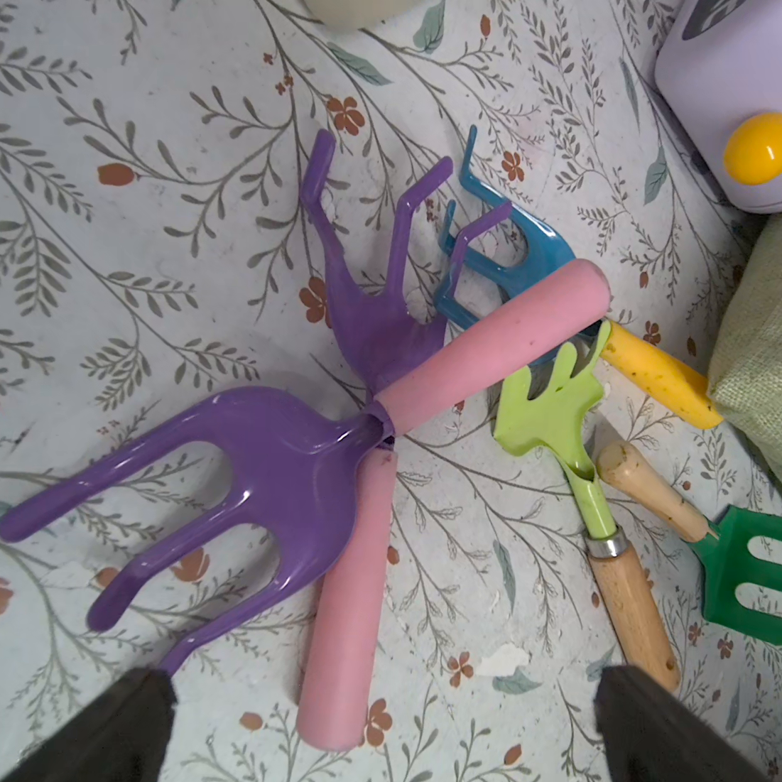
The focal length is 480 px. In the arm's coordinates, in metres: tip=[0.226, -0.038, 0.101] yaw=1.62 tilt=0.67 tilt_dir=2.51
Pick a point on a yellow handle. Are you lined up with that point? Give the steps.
Yellow handle: at (668, 380)
Going straight down, the gripper lands at: (294, 586)
Offset right in the picture ≈ 0.198 m
Offset up in the picture ≈ 0.076 m
Picture right, in the arm's axes = (cos(yaw), sin(yaw)) = (cos(1.62), sin(1.62)) = (-0.049, 0.999)
Picture up, in the arm's axes = (-sin(yaw), cos(yaw)) = (-0.999, -0.049)
Move = offset right · picture right + offset up · picture up = 0.198 · (-0.049, 0.999) + 0.076 · (-0.999, -0.049) = (-0.086, 0.194) m
Target = tip + move = (0.226, -0.038) + (-0.086, 0.194) = (0.140, 0.156) m
Distance to move = √((-0.086)² + 0.194²) = 0.212 m
Lined up (within 0.02 m)? 0.212 ≥ 0.02, so no
